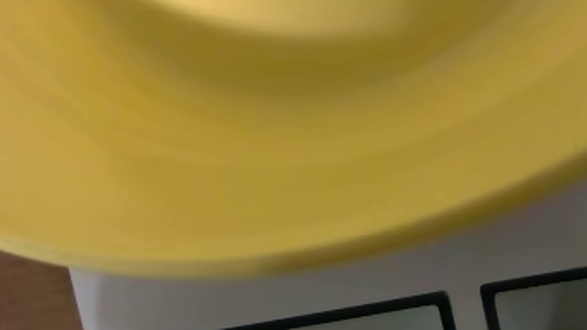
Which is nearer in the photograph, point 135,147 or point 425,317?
point 135,147

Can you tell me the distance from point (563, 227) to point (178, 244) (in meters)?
0.070

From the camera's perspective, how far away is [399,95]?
70 mm

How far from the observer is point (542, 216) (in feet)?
0.295

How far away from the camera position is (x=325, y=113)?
0.236 feet

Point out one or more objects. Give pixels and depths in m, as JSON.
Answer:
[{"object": "scale", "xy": [265, 292], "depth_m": 0.102}]

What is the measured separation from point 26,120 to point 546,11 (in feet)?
0.196

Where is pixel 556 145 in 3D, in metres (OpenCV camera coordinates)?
(0.017, -0.001, 0.035)

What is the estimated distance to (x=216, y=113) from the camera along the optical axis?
2.97 inches

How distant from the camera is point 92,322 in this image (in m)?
0.112

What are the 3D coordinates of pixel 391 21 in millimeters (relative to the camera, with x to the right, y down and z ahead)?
(14, -20, 80)

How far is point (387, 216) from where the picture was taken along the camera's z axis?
0.123 ft

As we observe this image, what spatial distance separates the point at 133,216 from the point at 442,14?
2.03 inches

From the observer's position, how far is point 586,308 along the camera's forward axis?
0.089 m

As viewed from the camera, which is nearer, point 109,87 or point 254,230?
point 254,230

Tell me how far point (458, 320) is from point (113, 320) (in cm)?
6.7

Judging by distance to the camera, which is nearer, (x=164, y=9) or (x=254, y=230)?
(x=254, y=230)

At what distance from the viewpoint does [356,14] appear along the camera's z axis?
0.082 m
